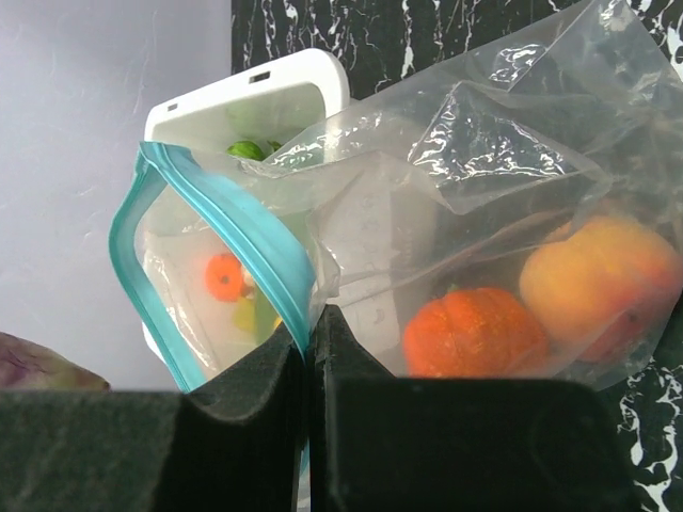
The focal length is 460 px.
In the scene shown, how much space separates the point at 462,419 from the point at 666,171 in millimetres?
323

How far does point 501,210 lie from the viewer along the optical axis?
29.5 cm

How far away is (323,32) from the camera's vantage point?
1.785ft

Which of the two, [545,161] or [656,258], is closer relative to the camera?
[656,258]

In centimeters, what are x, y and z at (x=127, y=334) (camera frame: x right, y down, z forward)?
(-32.3, 11.8, 68.9)

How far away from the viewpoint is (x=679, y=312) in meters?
0.276

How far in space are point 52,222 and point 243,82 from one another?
1.306ft

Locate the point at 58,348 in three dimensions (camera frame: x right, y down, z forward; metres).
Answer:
(-0.394, 0.128, 0.632)

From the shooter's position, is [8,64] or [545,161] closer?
[545,161]

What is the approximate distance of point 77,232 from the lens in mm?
640

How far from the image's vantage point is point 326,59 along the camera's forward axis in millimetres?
303

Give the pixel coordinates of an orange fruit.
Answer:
(476,331)

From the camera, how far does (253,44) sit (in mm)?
679

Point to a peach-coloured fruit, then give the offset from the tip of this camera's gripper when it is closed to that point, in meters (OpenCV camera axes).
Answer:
(601,280), offset (0.157, -0.005, 0.113)

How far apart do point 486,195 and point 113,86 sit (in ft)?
1.941

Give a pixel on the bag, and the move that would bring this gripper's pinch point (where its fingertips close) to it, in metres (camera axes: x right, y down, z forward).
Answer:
(535,149), offset (0.143, -0.092, 0.171)

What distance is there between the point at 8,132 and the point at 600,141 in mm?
666

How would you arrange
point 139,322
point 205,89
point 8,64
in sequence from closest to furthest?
point 205,89 < point 8,64 < point 139,322

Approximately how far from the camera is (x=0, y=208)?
1.912ft

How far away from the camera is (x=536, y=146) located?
0.321 metres
